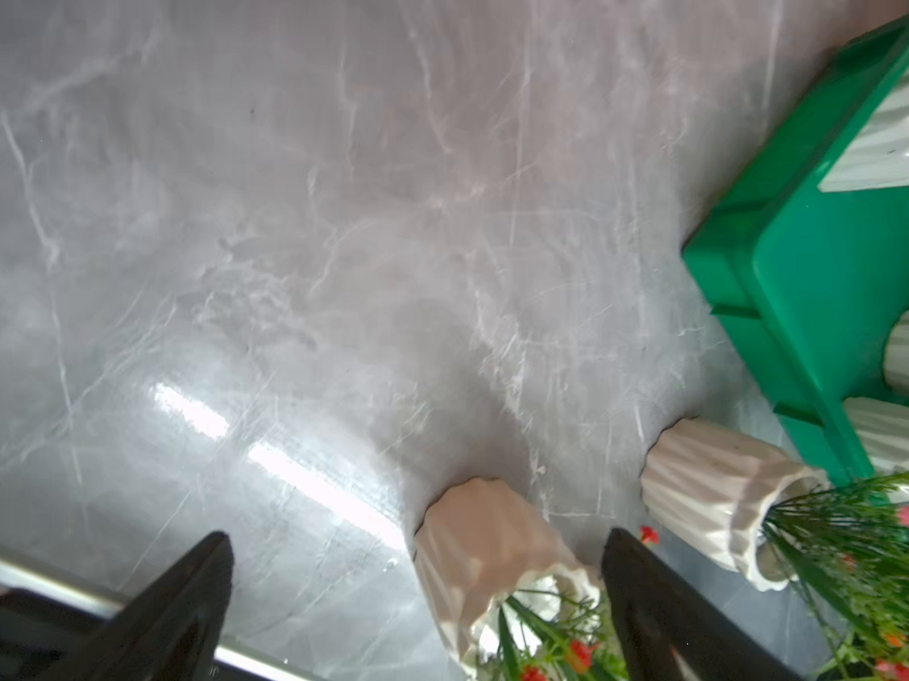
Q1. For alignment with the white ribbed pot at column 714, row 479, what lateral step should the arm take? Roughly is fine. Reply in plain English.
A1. Looks like 20 centimeters right.

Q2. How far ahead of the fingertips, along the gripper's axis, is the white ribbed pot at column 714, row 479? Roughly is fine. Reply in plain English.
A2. Roughly 13 centimeters.

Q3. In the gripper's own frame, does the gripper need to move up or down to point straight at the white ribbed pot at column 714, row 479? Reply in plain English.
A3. Move the gripper down.

